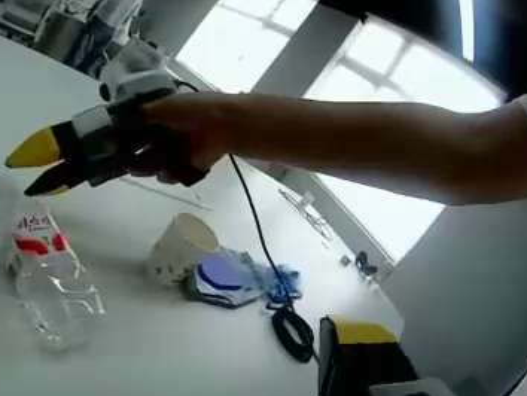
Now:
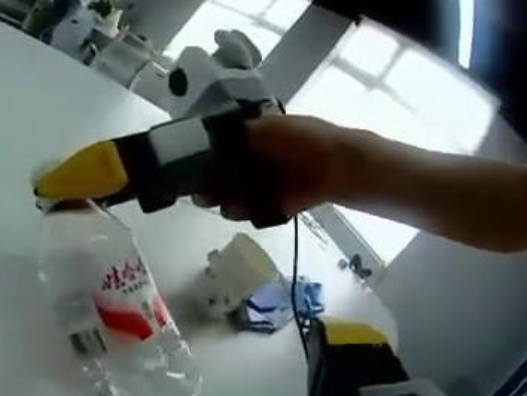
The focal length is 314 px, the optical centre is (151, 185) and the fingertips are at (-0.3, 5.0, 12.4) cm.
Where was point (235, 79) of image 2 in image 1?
[134, 80]
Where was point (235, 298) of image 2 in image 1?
[178, 268]
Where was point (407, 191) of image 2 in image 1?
[313, 146]
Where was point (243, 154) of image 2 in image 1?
[147, 129]
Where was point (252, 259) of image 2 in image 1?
[191, 234]
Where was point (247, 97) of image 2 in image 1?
[141, 90]
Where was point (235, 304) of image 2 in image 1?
[180, 273]
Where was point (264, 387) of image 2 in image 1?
[226, 364]
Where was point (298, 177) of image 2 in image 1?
[196, 142]
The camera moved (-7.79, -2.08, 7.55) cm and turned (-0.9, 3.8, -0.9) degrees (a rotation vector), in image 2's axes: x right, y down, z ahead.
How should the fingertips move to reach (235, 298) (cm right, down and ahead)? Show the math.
In image 1: (178, 268)
Lens distortion: too large to triangulate
Estimated depth ~ 28.9 cm
Right of the camera ~ 8.4 cm
Down from the camera ~ 11.2 cm
Offset = (right, down, depth) - fingertips = (8.4, 11.2, 28.9) - (-0.3, 5.0, 12.4) = (8.7, 6.2, 16.5) cm
Is that point where the fingertips would close? no
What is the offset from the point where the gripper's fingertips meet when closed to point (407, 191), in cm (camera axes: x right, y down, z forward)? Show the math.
In image 1: (313, 146)
Lens distortion: too large to triangulate
Estimated depth ~ 18.4 cm
Right of the camera ~ 19.9 cm
Down from the camera ~ 0.5 cm
Offset = (right, down, depth) - fingertips = (19.9, 0.5, 18.4) - (-0.3, 5.0, 12.4) = (20.2, -4.5, 6.0) cm
Is that point where the fingertips would close? no
